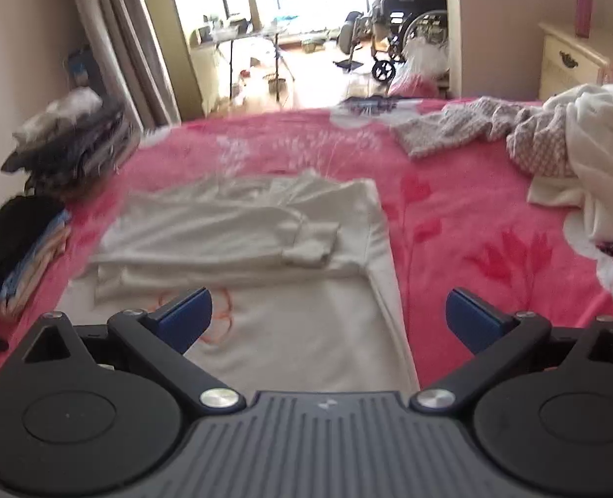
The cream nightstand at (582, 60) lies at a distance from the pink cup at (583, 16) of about 22 cm.
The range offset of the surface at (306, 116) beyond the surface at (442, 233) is 32 cm.
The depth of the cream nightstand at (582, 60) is 87 cm.
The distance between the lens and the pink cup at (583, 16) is 85 cm.
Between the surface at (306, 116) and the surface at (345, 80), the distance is 184 cm.
